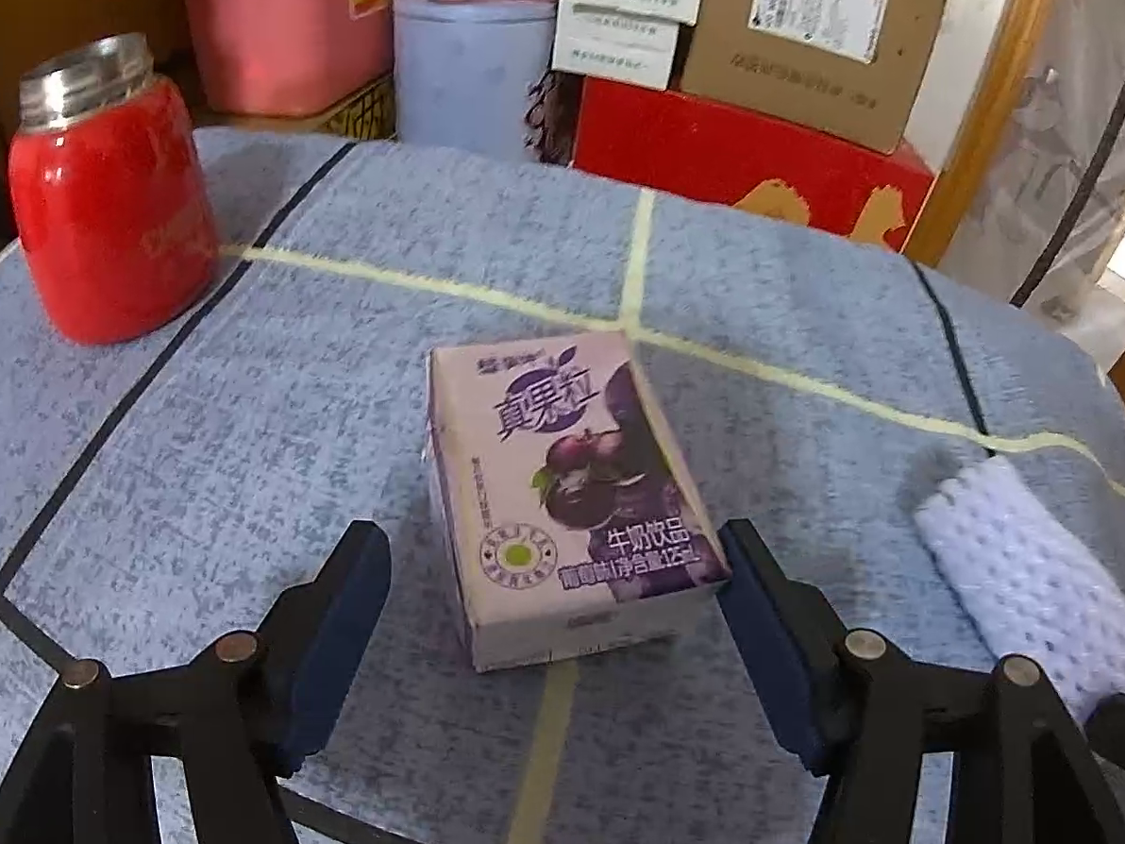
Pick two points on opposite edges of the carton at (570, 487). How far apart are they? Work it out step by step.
Real size ≈ 5.2 cm
Opposite edges: (438, 518), (683, 461)
Size in the image = √((683 - 438)² + (518 - 461)²) = 252 px
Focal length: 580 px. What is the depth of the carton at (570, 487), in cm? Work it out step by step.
Distance from the camera = focal length · real size / size in the image = 580 · 5.2 / 252 = 12.0 cm
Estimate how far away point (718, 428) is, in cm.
17.7
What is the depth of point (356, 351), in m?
0.181
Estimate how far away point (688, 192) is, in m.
0.597
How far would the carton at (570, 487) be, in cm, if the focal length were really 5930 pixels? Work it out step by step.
Distance from the camera = focal length · real size / size in the image = 5930 · 5.2 / 252 = 122.4 cm
